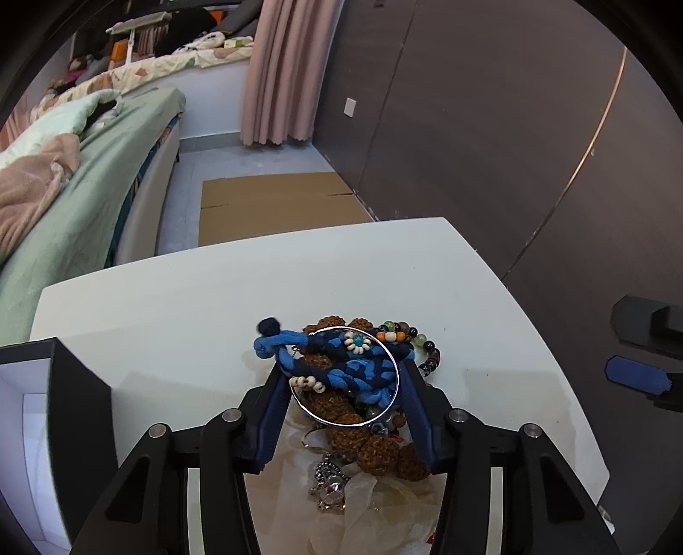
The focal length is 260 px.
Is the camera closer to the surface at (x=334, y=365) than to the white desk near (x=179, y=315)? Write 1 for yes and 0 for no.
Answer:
1
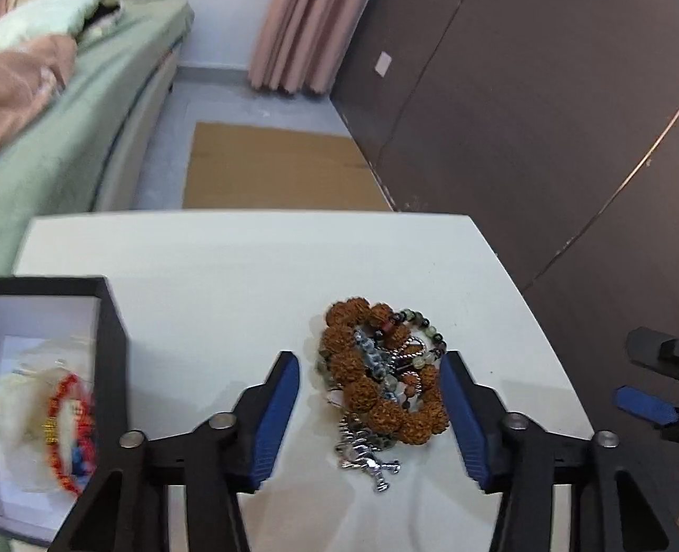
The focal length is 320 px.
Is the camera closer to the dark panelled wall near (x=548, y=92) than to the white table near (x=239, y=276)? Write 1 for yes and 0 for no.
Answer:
0
